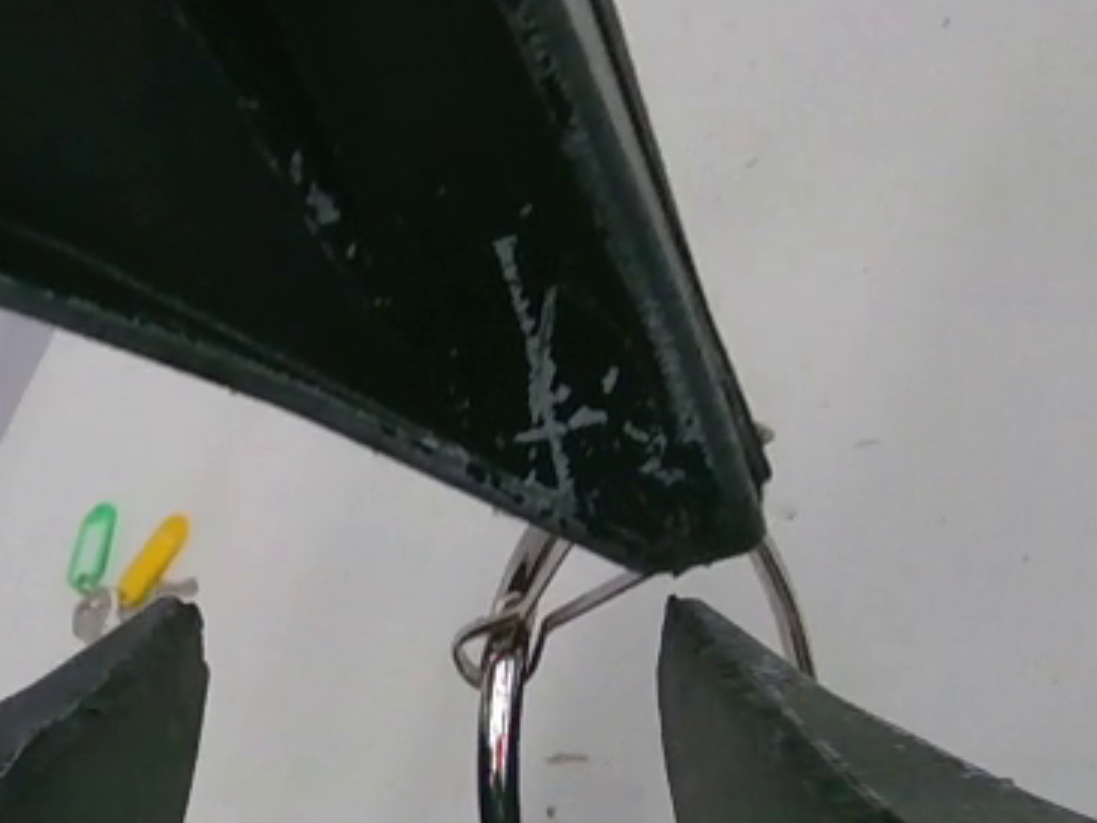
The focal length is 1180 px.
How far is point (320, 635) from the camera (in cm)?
45.0
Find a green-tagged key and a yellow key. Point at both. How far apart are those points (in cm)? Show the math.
Green-tagged key: pixel (94, 530), depth ≈ 58.7 cm
Yellow key: pixel (148, 566), depth ≈ 53.9 cm
Difference across the image ≈ 4.1 cm
Depth difference = 58.7 − 53.9 = 4.8 cm
Total distance = √(difference across the image² + depth difference²) = √(4.1² + 4.8²) = 6.3 cm
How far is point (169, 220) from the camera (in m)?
0.099
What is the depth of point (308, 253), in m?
0.098
